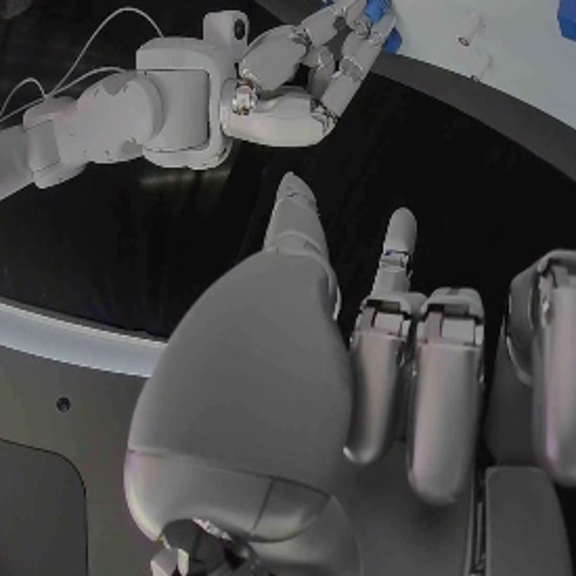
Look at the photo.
- Give me the range from the camera to the spot at (392, 17). Report lengths in cm. Number only.
= 19.9
- Give me the range from the camera to the spot at (524, 135). Report lengths in cm. Number only.
= 21.3
- Give me the range from the camera to the spot at (482, 112). Report lengths in cm. Number only.
= 25.3
- Give me the range from the camera to the spot at (547, 40). Report lengths in cm. Number only.
= 9.0
- Give me the range from the camera to the spot at (419, 51). Report lengths in cm. Number only.
= 22.9
- Give me the range from the camera to the spot at (495, 72). Report lengths in cm. Number only.
= 15.9
- For this image, determine the depth of the spot at (528, 13). Report lengths in cm. Number only.
= 8.7
- How far do you reckon the spot at (482, 112) is from the spot at (524, 135) in cm? Number only.
= 5.8
